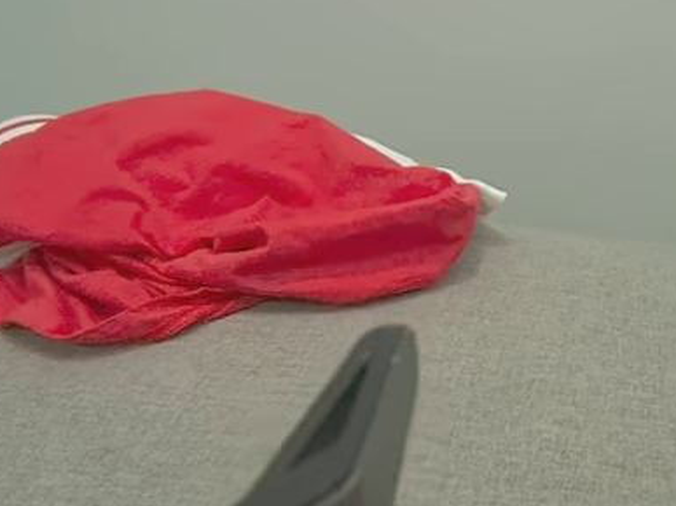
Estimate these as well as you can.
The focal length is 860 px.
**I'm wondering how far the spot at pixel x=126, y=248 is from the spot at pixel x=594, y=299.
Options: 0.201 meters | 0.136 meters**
0.201 meters

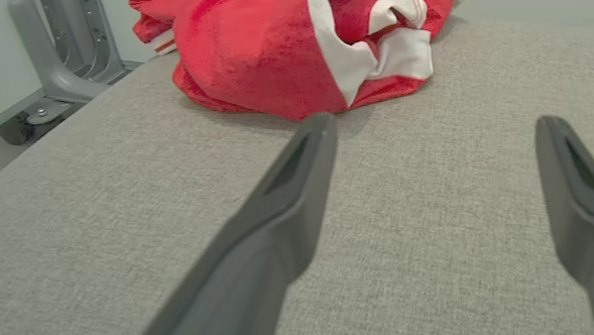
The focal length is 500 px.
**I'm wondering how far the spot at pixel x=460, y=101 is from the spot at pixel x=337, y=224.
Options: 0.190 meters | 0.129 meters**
0.129 meters

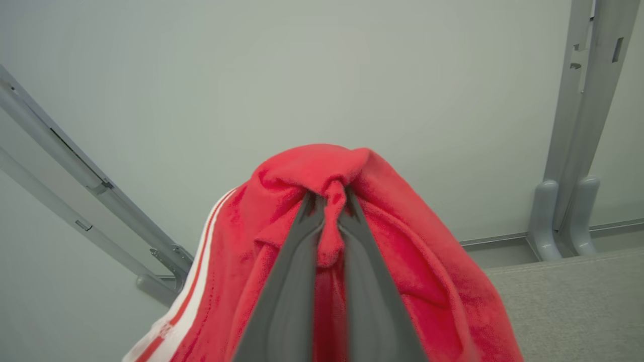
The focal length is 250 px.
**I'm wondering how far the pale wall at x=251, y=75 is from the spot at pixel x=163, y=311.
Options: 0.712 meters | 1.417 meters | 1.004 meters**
0.712 meters

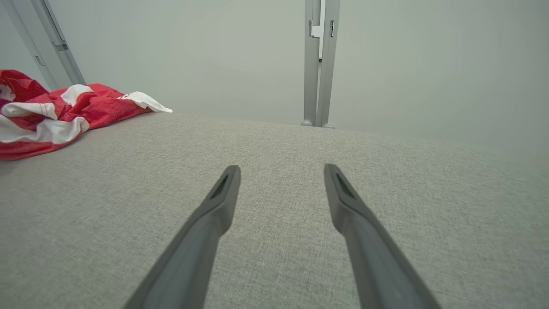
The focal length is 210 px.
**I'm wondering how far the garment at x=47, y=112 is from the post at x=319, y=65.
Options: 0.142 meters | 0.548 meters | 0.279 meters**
0.548 meters

